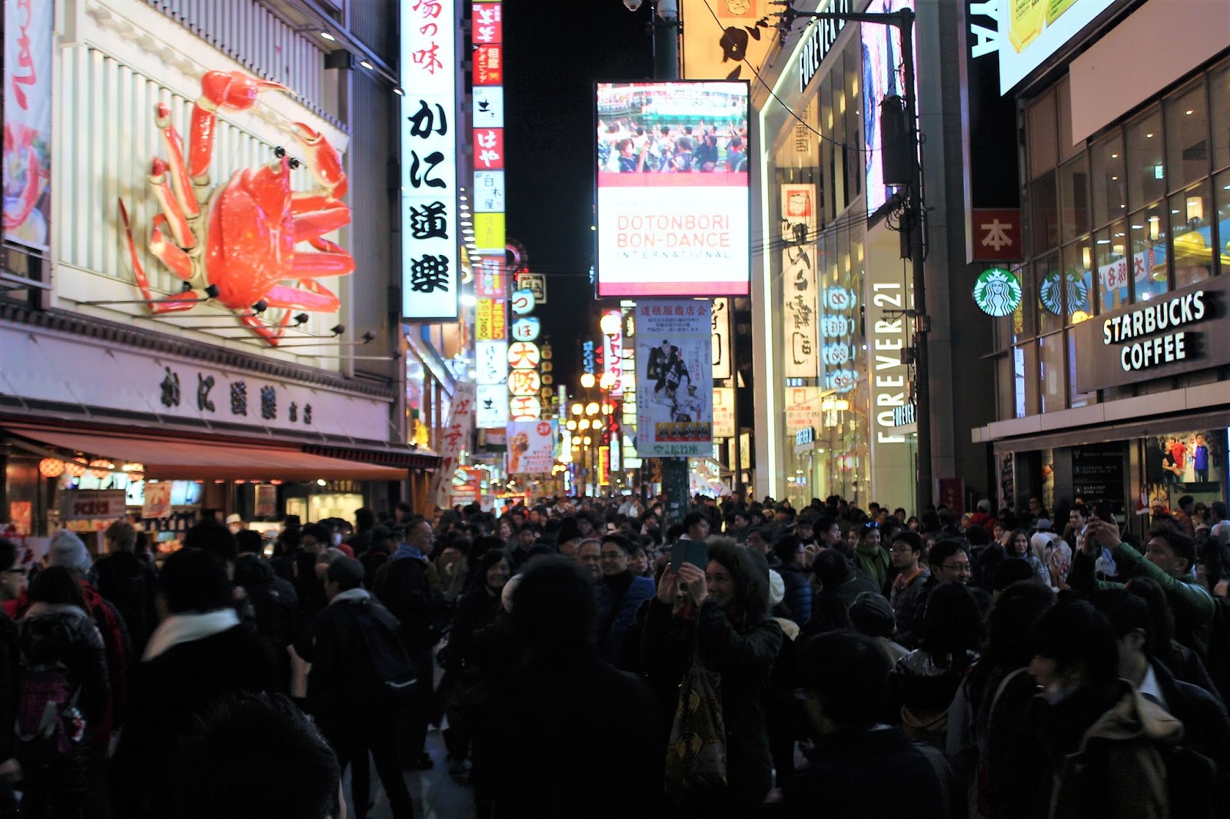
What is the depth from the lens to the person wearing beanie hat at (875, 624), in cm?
643.4
